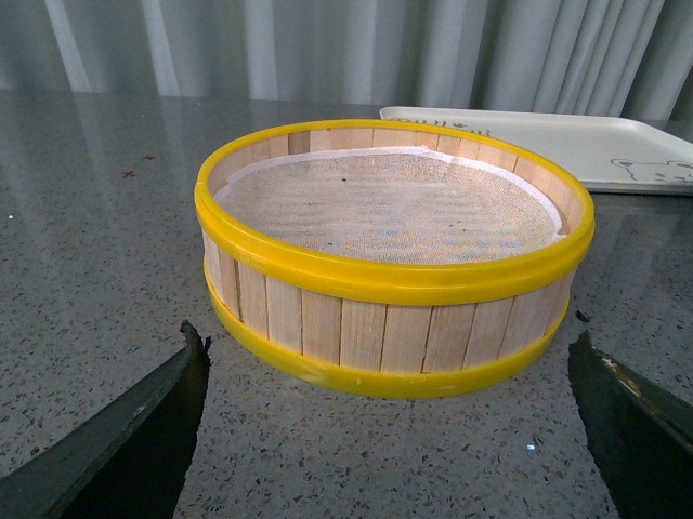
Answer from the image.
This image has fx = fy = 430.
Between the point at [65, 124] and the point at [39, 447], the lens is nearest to the point at [39, 447].
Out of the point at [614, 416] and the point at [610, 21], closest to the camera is the point at [614, 416].
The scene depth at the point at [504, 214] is 0.293 m.
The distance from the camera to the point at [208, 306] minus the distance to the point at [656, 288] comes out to -0.039 m.
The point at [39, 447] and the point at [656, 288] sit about 0.347 m from each other.
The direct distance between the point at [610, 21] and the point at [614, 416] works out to 0.739 m.
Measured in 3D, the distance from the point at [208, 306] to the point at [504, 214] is 0.200 m.
